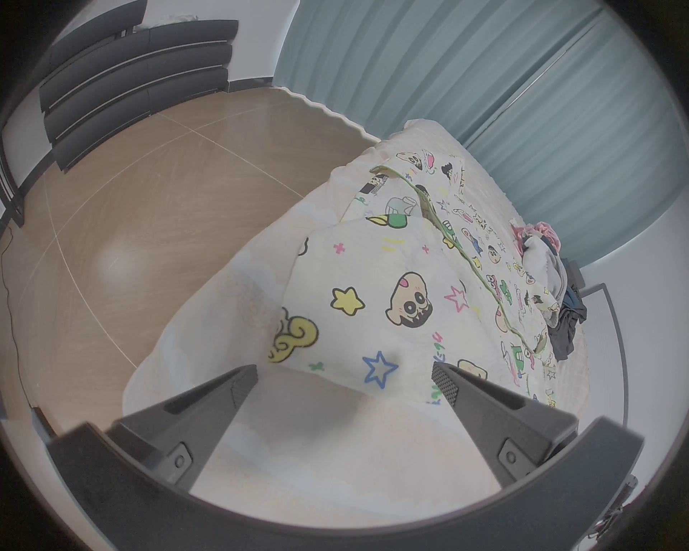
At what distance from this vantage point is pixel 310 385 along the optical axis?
92mm

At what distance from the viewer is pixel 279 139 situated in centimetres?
83.2

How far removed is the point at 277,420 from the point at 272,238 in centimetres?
12.4

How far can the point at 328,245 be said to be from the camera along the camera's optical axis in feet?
0.41

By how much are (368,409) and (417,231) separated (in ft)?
0.45

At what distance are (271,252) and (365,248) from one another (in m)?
0.07

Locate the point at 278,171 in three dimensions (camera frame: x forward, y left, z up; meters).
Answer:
(0.733, 0.288, 0.461)

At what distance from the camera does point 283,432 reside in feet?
0.25

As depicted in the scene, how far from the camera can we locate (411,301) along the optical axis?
0.438ft

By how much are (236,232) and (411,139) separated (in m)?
0.59

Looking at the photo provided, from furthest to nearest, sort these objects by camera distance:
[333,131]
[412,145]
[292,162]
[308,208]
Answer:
[333,131]
[292,162]
[412,145]
[308,208]

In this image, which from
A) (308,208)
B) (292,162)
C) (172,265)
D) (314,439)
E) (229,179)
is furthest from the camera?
(292,162)

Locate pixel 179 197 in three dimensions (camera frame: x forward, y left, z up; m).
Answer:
(0.495, 0.585, 0.276)

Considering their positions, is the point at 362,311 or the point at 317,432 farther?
the point at 362,311

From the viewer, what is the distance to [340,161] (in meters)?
0.96

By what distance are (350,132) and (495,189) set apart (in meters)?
1.07

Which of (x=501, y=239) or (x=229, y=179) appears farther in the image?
(x=229, y=179)

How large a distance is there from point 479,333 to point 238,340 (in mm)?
194

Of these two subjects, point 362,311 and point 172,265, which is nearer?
point 362,311

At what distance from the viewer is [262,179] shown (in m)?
0.68

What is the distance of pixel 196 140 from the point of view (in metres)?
0.61

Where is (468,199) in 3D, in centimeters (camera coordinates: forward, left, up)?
(38.1, -30.5, 18.5)

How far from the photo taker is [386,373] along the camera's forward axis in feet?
0.35
